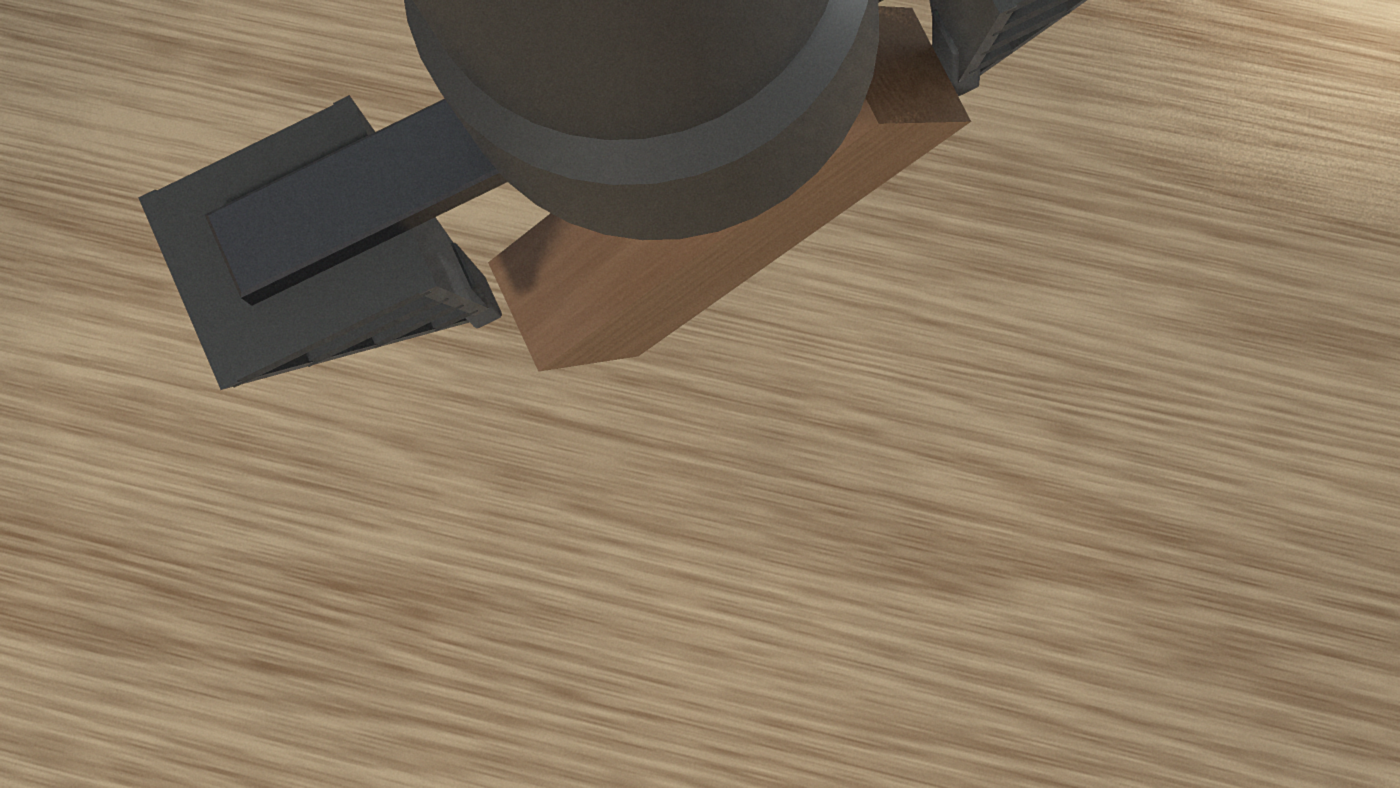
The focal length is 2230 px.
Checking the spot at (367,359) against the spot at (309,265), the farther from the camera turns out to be the spot at (367,359).
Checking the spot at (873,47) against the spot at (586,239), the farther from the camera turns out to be the spot at (586,239).
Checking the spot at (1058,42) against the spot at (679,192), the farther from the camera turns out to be the spot at (1058,42).
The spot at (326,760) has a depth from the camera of 58.9 cm.
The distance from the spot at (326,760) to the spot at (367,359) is 12.9 cm.
